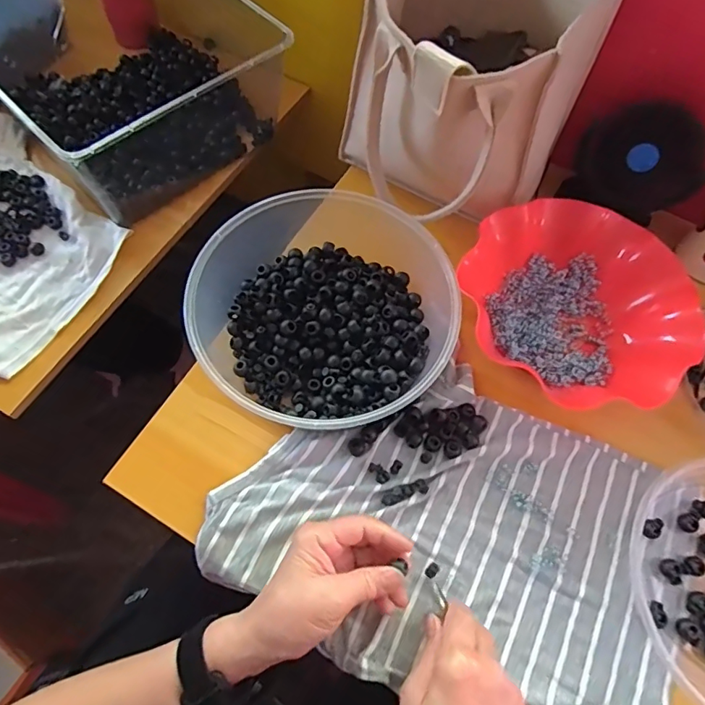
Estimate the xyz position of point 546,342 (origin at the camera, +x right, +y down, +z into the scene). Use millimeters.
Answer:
(197, -11, 507)

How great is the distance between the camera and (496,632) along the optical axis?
408 millimetres

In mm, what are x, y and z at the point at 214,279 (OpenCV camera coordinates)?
(-127, -68, 443)

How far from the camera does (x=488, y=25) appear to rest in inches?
21.31

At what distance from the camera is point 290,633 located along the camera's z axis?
1.131ft

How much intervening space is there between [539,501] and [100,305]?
0.503 meters

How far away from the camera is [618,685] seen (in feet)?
1.307

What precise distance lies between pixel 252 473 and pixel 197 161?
1.387ft

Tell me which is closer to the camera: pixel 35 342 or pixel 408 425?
pixel 408 425

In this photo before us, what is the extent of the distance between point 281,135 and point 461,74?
0.432 m

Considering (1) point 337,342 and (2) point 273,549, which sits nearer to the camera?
(2) point 273,549

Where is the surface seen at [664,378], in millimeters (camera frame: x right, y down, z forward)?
(281, 23, 453)

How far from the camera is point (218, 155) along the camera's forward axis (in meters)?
0.649

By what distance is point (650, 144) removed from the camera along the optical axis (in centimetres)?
50.1

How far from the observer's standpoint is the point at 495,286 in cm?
53.1

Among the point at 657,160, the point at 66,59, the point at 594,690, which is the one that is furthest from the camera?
the point at 66,59

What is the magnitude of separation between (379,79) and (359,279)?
0.184 meters

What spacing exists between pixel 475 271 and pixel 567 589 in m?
0.301

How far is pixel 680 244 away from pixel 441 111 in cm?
35.1

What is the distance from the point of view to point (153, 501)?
0.453 metres

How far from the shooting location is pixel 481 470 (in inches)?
18.06

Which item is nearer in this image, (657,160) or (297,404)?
(297,404)

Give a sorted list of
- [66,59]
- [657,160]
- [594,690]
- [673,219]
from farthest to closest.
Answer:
[66,59] → [673,219] → [657,160] → [594,690]
